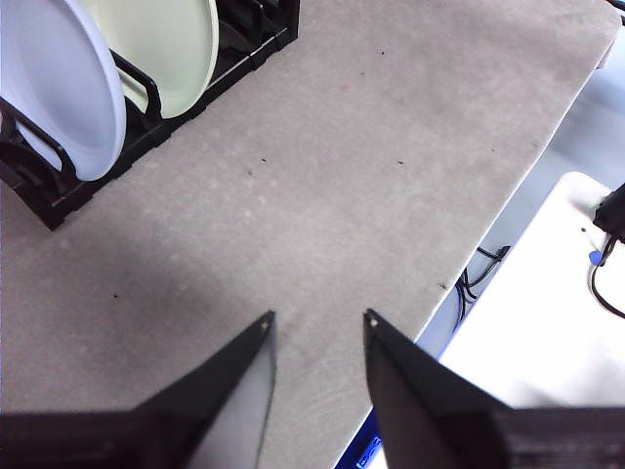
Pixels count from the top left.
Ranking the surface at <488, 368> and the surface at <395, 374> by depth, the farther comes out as the surface at <488, 368>.
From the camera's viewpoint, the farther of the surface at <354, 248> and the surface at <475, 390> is the surface at <354, 248>.
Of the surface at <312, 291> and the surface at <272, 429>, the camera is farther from the surface at <312, 291>.
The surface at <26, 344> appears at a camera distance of 15.8 in.
